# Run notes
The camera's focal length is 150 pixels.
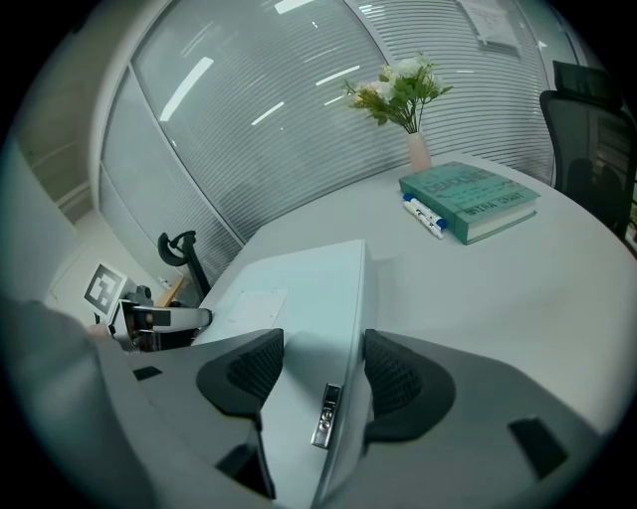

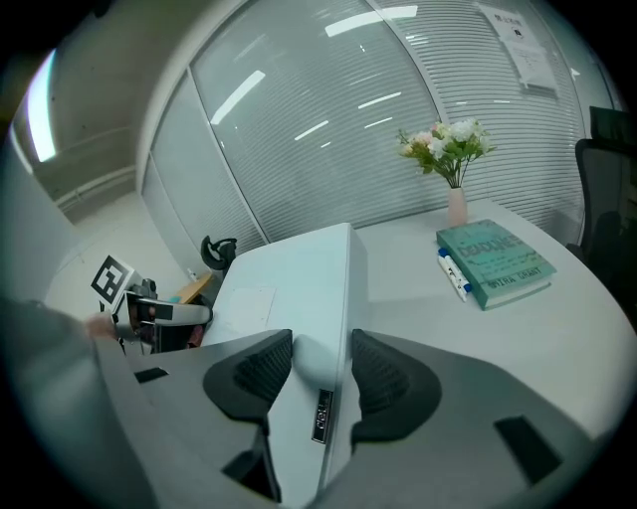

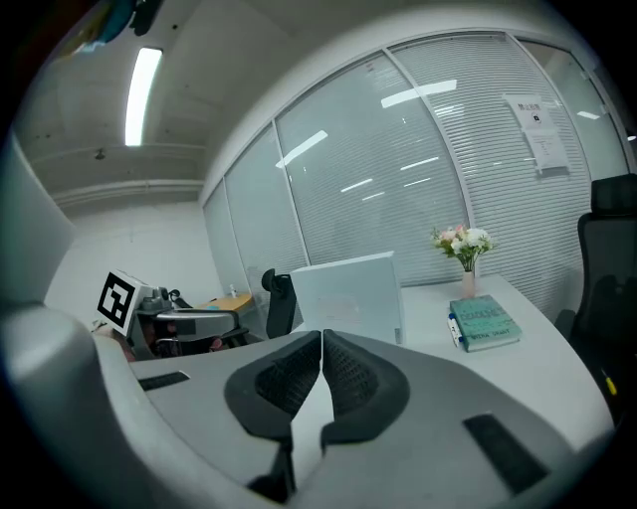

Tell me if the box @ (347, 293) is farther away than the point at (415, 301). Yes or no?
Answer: No
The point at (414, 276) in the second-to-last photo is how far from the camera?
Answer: 31 cm
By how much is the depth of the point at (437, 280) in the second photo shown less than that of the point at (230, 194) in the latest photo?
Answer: 148 cm
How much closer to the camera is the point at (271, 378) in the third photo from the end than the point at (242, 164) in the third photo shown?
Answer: 144 cm
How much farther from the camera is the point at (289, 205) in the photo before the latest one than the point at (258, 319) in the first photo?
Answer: 70 cm
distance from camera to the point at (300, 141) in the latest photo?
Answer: 107 cm
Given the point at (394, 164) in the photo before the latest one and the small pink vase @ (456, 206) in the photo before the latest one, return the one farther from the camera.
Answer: The point at (394, 164) in the photo before the latest one
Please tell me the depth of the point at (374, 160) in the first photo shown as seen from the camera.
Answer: 58 cm
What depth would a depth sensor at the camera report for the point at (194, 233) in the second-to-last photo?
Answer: 132 cm
